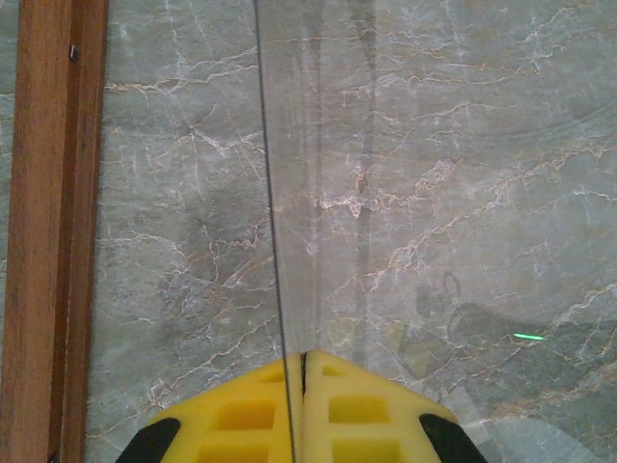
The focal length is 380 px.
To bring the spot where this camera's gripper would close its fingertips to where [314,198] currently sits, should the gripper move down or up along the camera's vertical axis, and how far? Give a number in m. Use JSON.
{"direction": "up", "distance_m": 0.049}

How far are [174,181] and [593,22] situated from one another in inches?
8.04

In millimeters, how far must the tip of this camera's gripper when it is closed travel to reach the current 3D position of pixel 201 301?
68

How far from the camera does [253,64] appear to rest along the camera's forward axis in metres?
0.147

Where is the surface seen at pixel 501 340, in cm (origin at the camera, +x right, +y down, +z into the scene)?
(9.2, 5.0, 17.5)

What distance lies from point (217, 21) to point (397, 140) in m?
0.085

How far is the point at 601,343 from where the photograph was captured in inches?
7.32

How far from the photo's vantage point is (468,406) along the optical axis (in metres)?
0.173

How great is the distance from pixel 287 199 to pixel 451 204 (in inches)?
2.87

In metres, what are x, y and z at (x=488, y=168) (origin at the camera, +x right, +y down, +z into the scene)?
(0.083, -0.029, 0.169)

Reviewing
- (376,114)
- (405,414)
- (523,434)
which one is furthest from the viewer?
(523,434)

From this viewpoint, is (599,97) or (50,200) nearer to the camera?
(50,200)

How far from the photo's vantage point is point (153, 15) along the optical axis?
13.9cm

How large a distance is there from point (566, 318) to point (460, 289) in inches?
2.36

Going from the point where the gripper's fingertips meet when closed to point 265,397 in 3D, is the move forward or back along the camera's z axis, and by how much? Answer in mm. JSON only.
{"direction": "back", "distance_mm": 23}

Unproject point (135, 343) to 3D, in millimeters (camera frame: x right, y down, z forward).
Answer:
(-64, 42, 143)

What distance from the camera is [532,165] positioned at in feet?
0.570

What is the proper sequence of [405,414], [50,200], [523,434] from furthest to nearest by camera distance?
[523,434] → [50,200] → [405,414]

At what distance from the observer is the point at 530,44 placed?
6.74 inches

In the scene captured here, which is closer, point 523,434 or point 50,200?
point 50,200

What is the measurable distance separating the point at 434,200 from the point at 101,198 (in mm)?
134

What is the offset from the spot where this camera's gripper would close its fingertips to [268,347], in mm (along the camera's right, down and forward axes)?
(-15, 12, 60)

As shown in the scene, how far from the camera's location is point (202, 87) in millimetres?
144

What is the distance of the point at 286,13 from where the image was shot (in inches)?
5.86

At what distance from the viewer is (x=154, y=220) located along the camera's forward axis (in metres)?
0.143

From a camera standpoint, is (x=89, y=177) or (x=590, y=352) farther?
(x=590, y=352)

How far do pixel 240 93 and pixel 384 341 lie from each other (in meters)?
0.118
